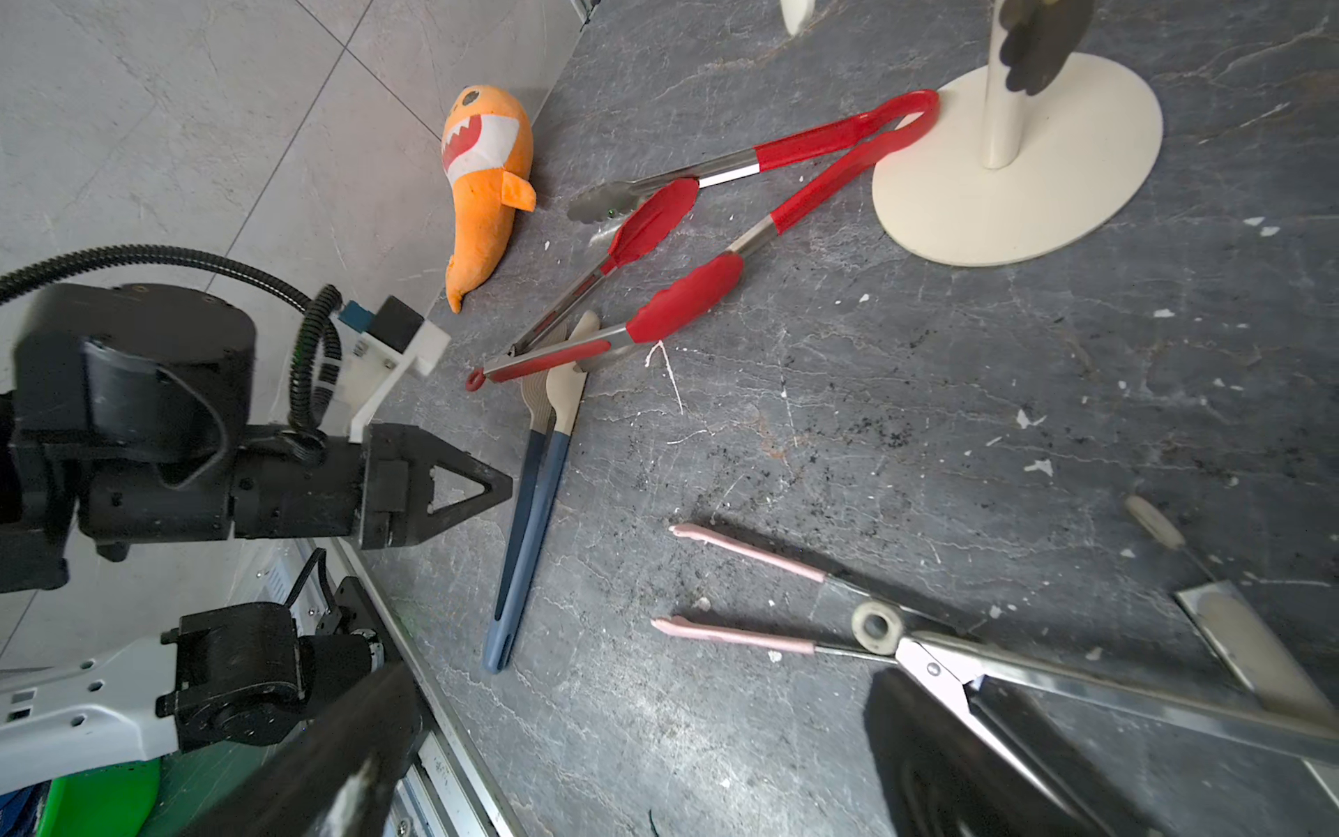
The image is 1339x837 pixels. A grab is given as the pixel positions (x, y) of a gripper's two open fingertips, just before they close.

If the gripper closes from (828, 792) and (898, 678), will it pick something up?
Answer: No

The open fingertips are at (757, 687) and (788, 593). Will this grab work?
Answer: Yes

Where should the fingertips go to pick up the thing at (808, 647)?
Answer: [[757, 665], [758, 609]]

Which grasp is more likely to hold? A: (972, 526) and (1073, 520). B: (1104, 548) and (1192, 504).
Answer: B

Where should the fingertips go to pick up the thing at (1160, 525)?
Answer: [[1105, 538], [1181, 513]]

